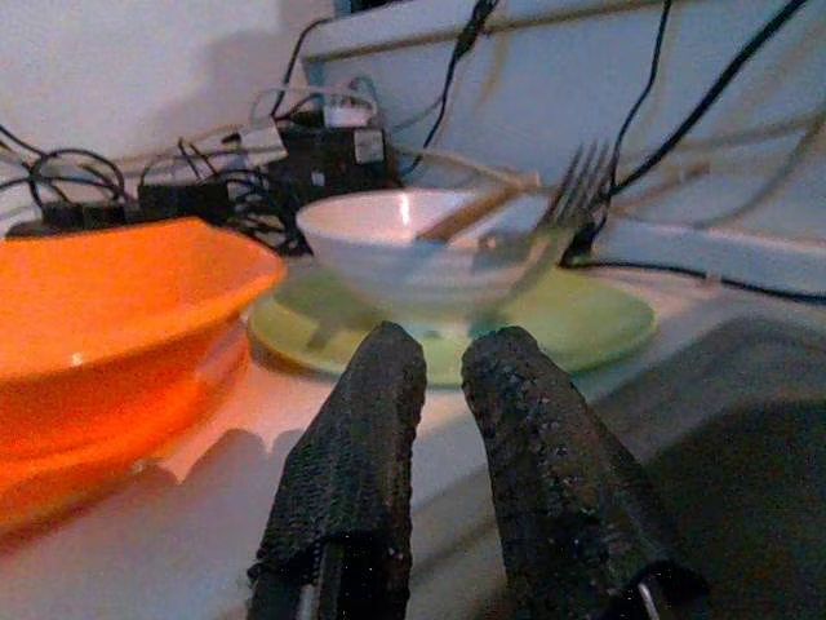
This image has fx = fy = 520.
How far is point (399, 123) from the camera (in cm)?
61.8
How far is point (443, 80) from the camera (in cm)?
54.6
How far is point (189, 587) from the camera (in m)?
0.149
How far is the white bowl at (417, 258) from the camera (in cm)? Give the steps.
Real size: about 12.4 cm
Edge pixels: (318, 258), (558, 258)
Size in the image = 558 - 318 = 240 px
Distance from the camera = focal length * real size / size in the image = 520 * 12.4 / 240 = 26.9 cm
